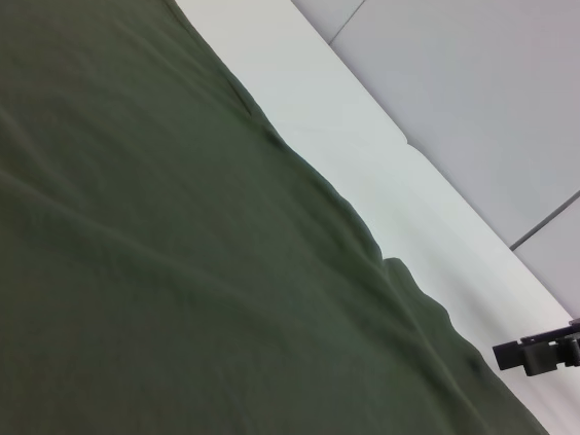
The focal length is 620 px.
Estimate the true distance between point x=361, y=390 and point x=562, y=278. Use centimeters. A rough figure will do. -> Roughly 46 cm in a straight line.
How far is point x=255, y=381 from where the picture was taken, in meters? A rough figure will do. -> That's 0.31 m.
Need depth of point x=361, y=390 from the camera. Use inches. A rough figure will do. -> Around 14 in.
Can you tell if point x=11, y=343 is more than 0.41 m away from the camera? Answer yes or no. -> No.
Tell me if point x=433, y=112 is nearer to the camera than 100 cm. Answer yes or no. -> Yes.
